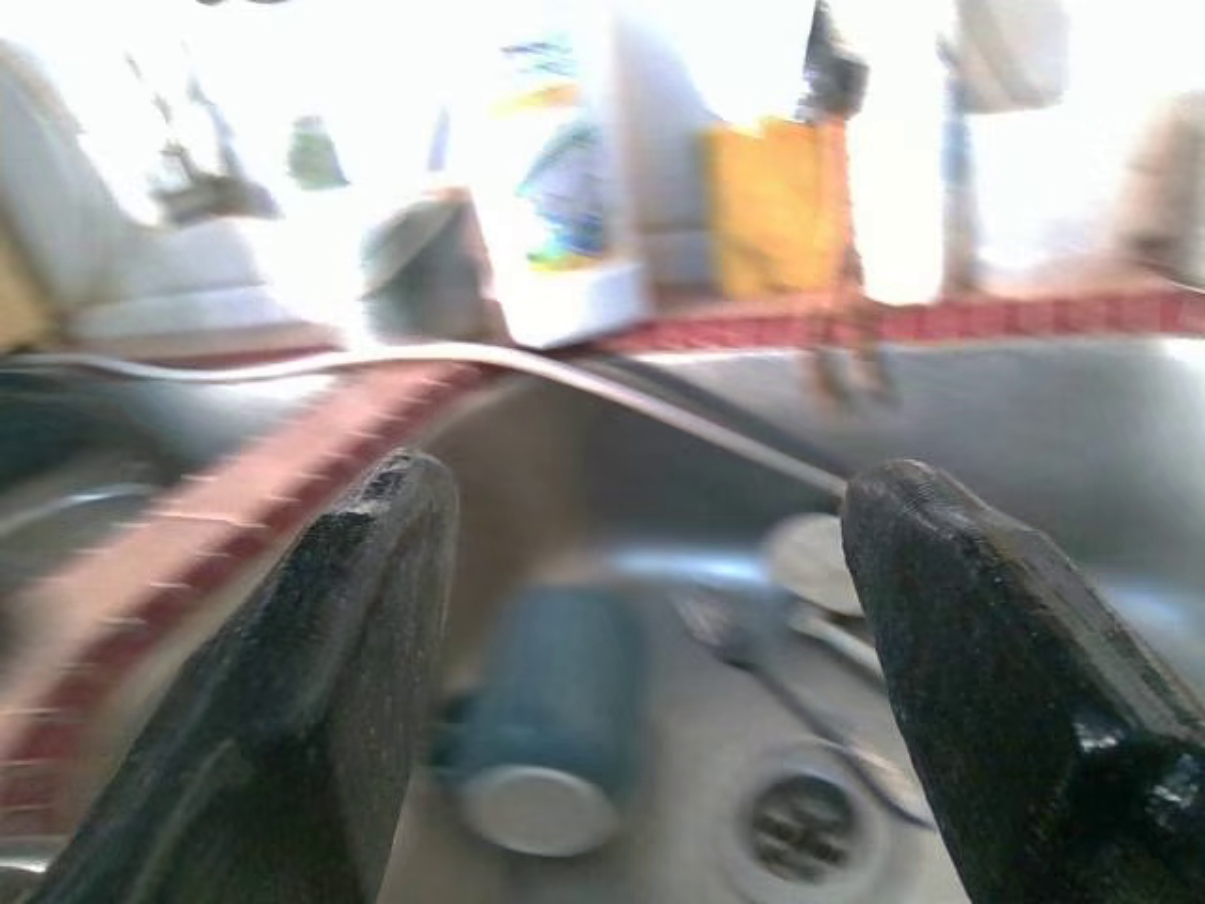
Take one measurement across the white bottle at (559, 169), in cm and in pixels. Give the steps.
Real span ≈ 7.9 cm
Edges: (470, 182), (617, 162)
Apparent span = √((617 − 470)² + (182 − 162)²) = 148 px
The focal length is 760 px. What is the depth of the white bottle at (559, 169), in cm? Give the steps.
Depth = focal length × real span ÷ apparent span = 760 × 7.9 ÷ 148 = 40.6 cm
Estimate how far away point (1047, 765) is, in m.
0.06
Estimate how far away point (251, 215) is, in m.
0.61
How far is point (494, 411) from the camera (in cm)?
43.1
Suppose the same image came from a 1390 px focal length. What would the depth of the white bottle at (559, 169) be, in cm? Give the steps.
Depth = focal length × real span ÷ apparent span = 1390 × 7.9 ÷ 148 = 74.2 cm
